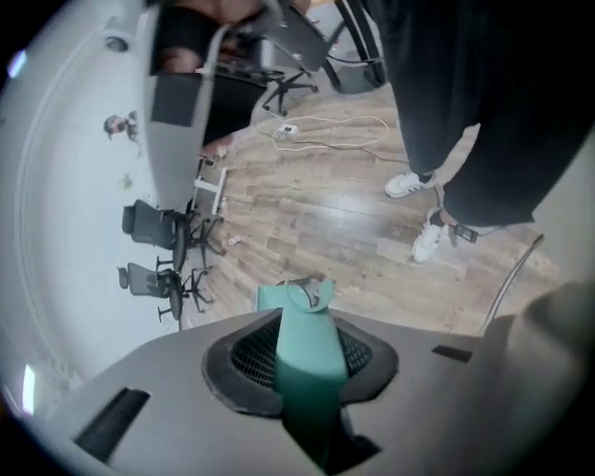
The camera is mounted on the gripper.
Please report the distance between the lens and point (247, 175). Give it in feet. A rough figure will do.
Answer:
4
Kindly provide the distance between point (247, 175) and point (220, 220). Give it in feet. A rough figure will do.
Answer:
2
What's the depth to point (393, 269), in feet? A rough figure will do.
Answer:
2
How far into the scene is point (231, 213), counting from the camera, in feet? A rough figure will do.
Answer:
5
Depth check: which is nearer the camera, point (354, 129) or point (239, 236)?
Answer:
point (354, 129)
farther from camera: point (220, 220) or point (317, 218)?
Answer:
point (220, 220)
